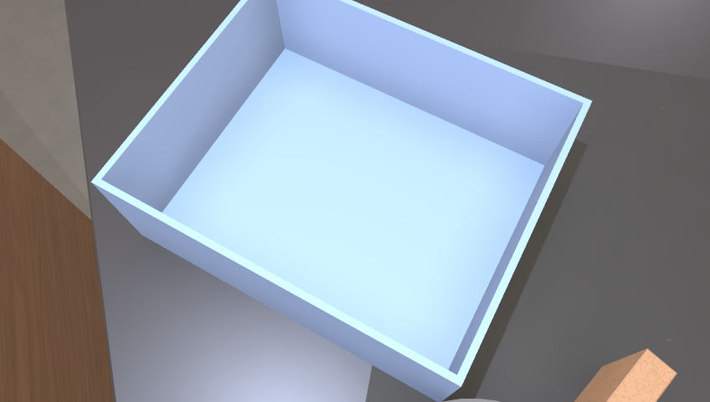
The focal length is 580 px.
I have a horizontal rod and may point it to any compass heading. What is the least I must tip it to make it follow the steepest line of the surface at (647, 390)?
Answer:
~0°
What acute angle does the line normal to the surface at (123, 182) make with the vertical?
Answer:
~90°
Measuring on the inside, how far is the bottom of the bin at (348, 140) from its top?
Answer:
~77 millimetres
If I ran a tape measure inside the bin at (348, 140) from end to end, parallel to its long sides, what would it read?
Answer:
~214 millimetres
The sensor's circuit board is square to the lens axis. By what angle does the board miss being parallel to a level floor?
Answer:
~24°
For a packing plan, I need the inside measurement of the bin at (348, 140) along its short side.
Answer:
~174 millimetres
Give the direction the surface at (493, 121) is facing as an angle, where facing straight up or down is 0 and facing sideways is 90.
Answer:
~90°
